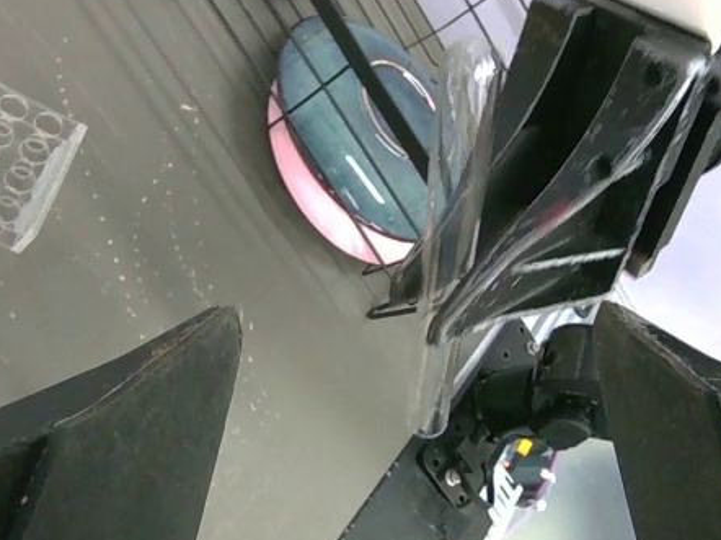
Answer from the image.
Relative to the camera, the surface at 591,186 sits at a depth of 8.0 inches.
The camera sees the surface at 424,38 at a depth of 25.4 inches.
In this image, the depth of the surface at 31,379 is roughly 14.4 inches.
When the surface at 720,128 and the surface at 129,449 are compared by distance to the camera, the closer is the surface at 129,449.
